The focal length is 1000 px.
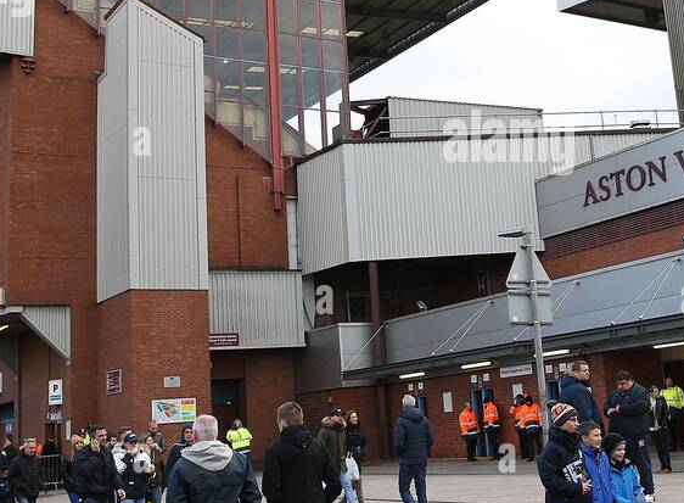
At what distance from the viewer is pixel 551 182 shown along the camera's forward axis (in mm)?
34027

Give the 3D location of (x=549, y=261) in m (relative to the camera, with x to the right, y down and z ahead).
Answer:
(7.21, 0.35, 34.15)

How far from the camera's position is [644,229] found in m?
29.9

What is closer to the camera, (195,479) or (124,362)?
(195,479)

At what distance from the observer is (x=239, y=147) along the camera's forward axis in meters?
35.9

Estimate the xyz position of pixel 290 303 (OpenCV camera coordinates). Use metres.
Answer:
(-1.70, 1.79, 35.48)

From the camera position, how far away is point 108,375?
102 feet

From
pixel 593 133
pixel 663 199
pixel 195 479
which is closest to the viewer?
pixel 195 479

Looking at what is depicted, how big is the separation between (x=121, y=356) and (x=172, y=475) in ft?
77.2

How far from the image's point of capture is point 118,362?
100 ft

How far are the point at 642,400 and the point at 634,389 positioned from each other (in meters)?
0.42

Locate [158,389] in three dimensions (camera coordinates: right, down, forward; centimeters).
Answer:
(-503, 384, 2963)

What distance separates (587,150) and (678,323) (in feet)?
39.7

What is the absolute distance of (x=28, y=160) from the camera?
33.4 m

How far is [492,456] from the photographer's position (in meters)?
28.9

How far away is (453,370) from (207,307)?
7609 millimetres

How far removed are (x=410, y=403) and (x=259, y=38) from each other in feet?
81.1

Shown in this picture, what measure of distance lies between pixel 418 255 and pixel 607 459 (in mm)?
25193

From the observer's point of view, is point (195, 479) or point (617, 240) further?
point (617, 240)

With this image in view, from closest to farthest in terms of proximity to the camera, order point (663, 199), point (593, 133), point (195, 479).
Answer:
point (195, 479)
point (663, 199)
point (593, 133)

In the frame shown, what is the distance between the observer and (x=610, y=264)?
102 feet

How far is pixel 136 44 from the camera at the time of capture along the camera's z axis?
31.5 m

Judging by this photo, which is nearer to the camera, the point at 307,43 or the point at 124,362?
the point at 124,362
